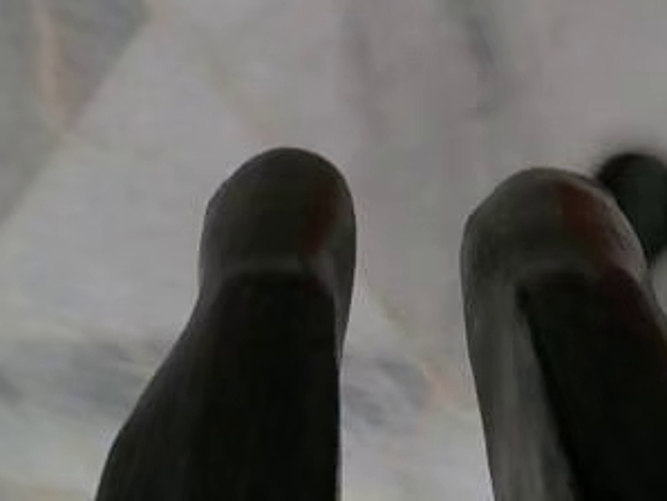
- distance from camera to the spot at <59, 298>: 68 cm
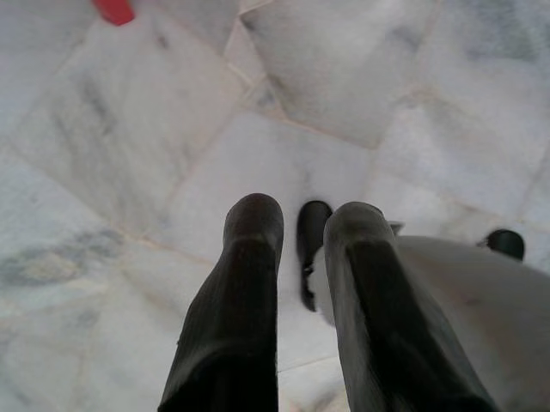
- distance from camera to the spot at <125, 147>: 65 cm
